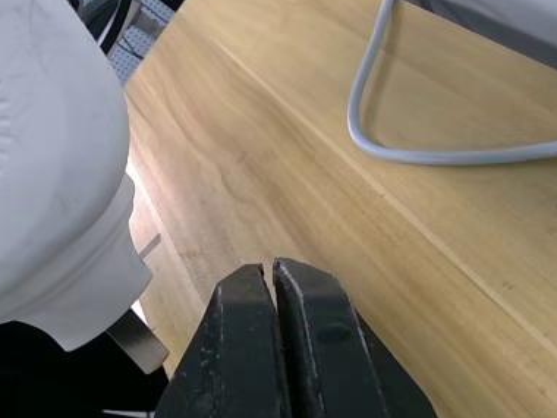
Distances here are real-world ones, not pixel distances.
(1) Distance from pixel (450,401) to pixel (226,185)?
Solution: My estimate is 0.226 metres.
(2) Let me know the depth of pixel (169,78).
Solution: It's roughly 0.546 metres from the lens.
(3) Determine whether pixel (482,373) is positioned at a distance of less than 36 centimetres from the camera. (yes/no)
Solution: Yes
